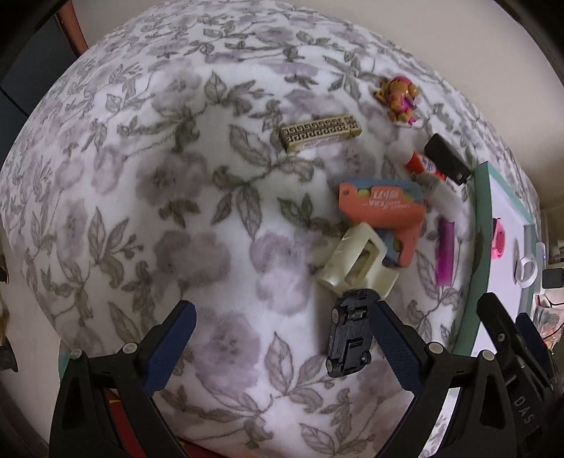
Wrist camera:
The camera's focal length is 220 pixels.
Question: Does the gap between the lens and the surface at 228,393 exceed 20 cm?
Answer: no

Question: From where this photo was taken, how far away is the surface at 273,113 in cm?
Answer: 18.5 cm

Question: Roughly how far is the surface at 366,327 from the surface at 228,393 in the actual scene in cm?
Answer: 12.2 cm

